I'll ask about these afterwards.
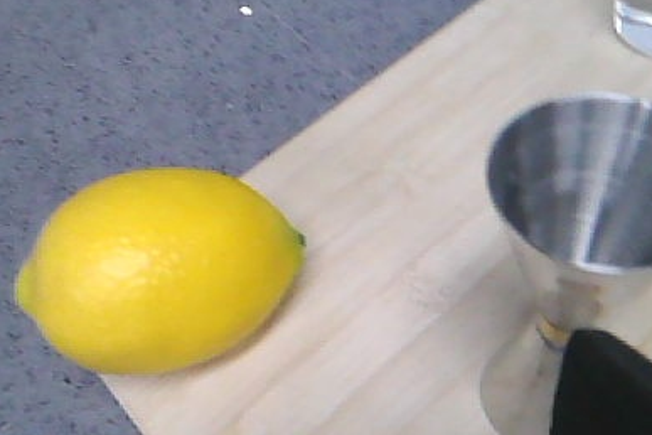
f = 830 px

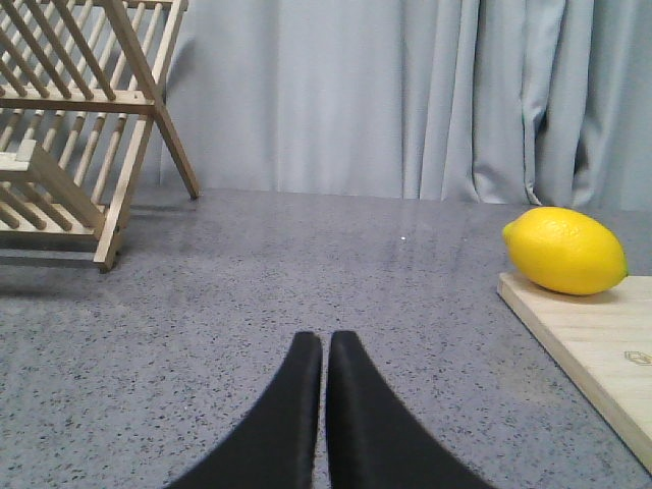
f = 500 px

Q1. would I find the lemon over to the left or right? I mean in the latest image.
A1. right

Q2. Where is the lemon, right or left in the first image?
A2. left

